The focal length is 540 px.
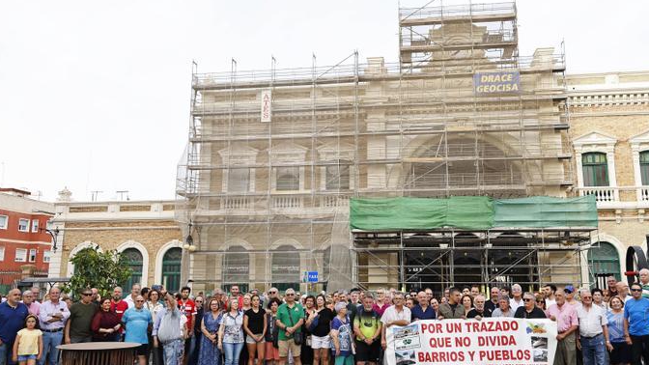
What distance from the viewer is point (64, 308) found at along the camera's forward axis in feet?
29.9

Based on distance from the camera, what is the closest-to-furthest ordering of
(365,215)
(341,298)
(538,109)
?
(341,298), (365,215), (538,109)

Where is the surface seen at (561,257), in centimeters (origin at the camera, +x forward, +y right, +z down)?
(1856, 828, 261)

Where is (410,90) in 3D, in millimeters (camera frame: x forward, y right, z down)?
(20802, 3351, -3568)

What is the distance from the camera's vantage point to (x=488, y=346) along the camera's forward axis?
839cm

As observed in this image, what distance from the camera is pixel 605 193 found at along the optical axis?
2025 cm

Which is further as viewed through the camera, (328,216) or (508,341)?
(328,216)

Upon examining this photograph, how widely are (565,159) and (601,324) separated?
13.1m

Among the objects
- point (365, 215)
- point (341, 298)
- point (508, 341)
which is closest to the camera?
point (508, 341)

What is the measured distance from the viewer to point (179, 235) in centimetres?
2271

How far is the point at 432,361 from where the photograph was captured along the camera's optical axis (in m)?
8.44

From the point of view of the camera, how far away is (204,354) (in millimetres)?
9336

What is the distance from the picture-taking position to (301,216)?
20.1 m

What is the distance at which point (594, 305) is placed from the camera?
848 centimetres

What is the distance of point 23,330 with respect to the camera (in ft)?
27.9

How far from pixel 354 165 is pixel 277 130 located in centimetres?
366

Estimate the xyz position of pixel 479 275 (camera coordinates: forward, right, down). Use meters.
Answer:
(17.66, 5.13, 3.08)

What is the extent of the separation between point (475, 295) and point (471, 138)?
11.4 m

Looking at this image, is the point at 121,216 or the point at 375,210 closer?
the point at 375,210

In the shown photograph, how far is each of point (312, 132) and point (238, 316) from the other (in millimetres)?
12411

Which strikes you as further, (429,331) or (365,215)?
(365,215)

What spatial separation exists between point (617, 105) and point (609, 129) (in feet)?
3.32

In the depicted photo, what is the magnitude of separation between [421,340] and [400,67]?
45.7 feet
